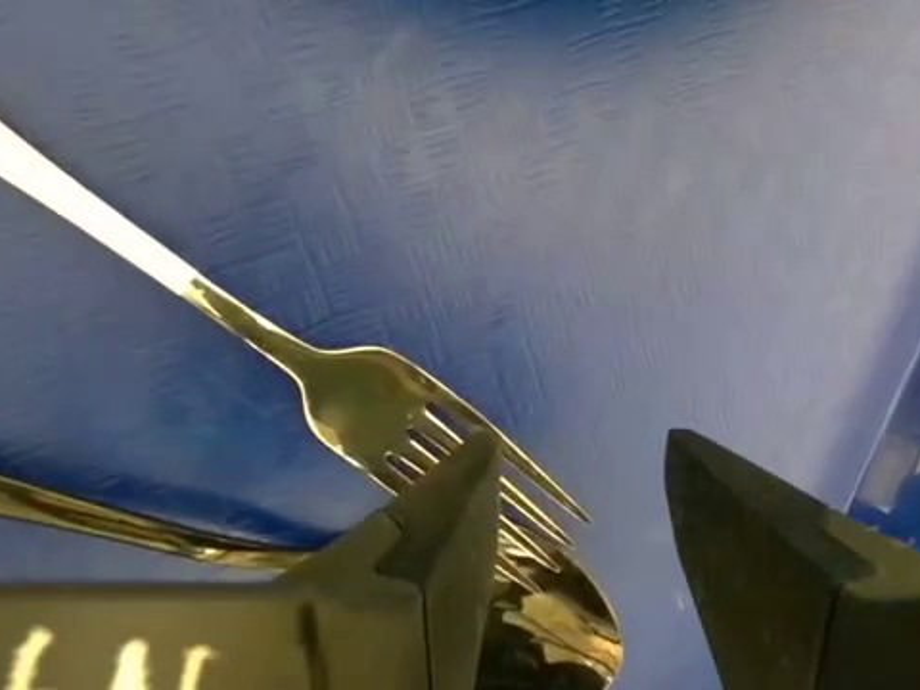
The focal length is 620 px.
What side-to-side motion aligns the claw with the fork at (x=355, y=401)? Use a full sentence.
The TCP must translate sideways to align with the fork at (x=355, y=401), by 0.041 meters to the left.
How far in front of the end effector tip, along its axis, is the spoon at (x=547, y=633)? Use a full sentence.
The forward distance from the fingertips along the gripper's axis to the spoon at (x=547, y=633) is 0.007 meters.
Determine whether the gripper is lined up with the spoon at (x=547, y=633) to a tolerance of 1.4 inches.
Nope.
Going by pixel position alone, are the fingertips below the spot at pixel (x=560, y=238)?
Yep.
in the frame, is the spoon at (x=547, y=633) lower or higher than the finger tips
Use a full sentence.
The spoon at (x=547, y=633) is lower in the frame.
